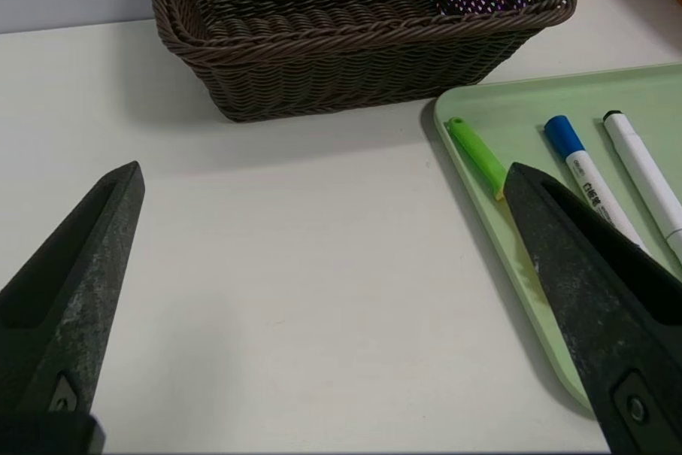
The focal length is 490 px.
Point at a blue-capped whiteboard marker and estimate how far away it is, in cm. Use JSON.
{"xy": [560, 131], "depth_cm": 37.1}
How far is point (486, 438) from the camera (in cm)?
26.2
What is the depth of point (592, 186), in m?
0.340
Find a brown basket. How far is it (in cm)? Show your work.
Position in the image: (347, 30)
Opposite edges: (156, 21), (561, 21)
Apparent span = 561 - 156 = 405 px
Physical span: about 27.1 cm
Depth = focal length * physical span / apparent span = 490 * 27.1 / 405 = 32.8 cm
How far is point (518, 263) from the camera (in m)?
0.318
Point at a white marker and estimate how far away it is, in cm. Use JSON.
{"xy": [674, 224], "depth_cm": 31.9}
